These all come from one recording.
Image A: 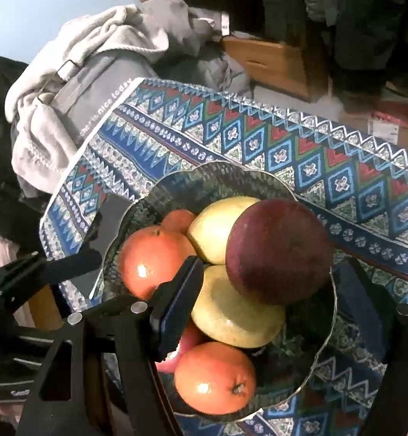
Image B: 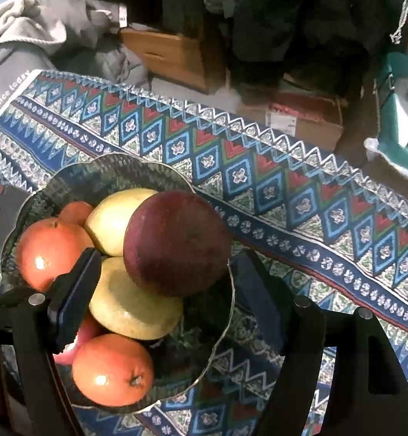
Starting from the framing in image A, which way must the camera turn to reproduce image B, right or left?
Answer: right
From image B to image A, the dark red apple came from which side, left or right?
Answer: left
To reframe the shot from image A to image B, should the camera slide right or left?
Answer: right
